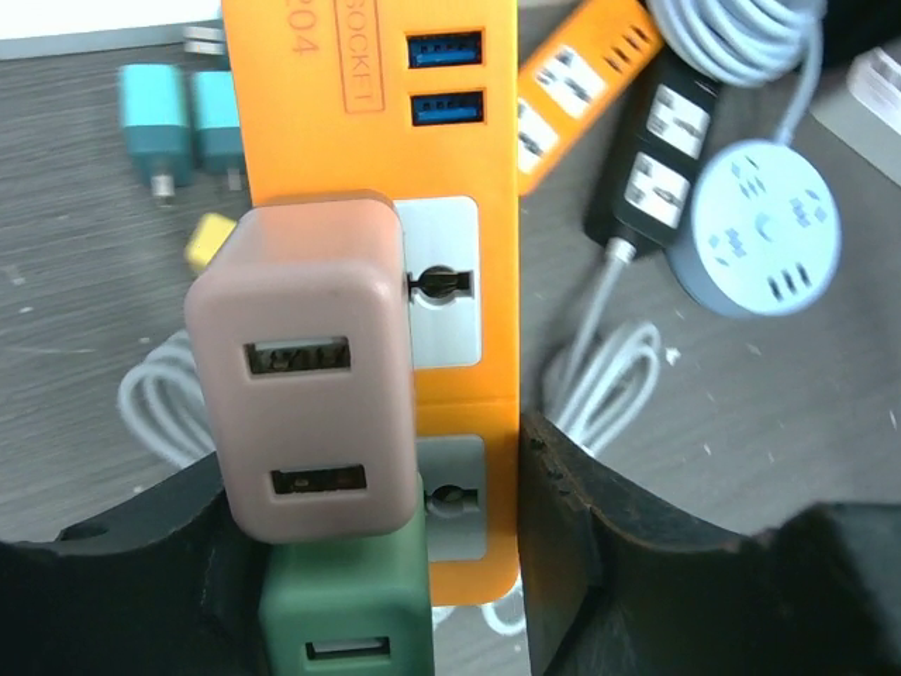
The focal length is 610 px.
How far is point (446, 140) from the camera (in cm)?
9.6
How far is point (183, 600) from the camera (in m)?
0.065
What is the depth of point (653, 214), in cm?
35.3
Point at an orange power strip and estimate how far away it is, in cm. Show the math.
Position in the image: (590, 59)
Opposite edges: (532, 55), (599, 115)
Apparent span = sqrt((599 - 532)^2 + (115 - 55)^2) = 90 px
Actual span: about 5.2 cm
Distance = focal length * actual span / apparent span = 610 * 5.2 / 90 = 35.2 cm
